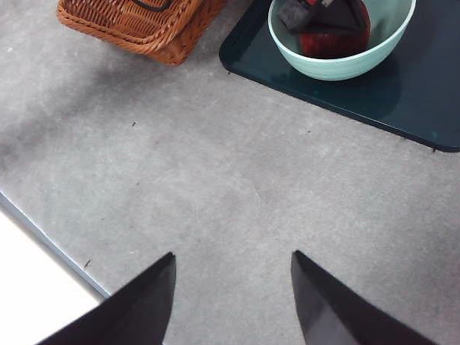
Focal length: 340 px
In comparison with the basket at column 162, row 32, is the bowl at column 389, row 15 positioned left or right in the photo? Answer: right
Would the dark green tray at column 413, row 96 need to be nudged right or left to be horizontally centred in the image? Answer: left
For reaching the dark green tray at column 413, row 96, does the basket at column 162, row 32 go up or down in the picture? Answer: down
